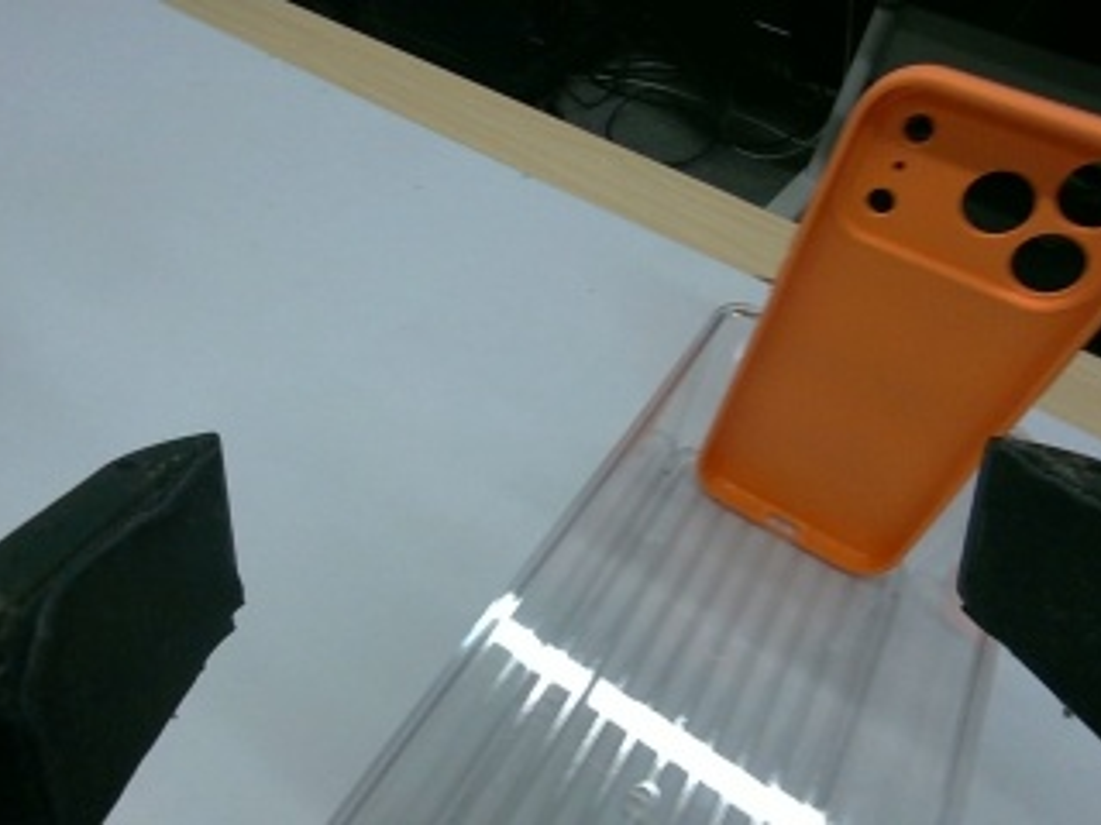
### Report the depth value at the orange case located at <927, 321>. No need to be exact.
Roughly 8 inches from the viewpoint.

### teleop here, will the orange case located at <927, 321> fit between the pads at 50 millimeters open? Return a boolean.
false

